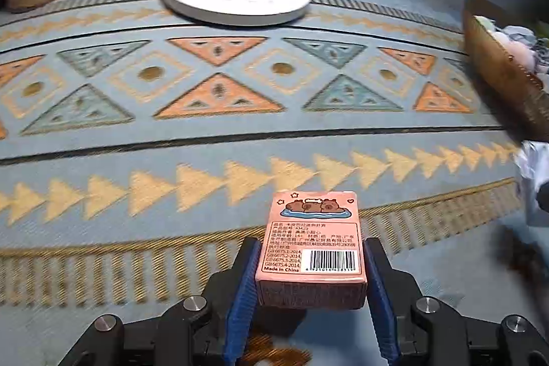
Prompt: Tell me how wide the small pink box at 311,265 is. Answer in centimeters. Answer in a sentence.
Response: I'd put it at 3.6 centimetres.

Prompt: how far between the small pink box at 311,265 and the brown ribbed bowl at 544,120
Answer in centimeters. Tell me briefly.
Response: Estimated: 26.9 centimetres.

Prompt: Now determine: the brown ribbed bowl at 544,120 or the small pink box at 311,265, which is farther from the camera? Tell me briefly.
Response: The brown ribbed bowl.

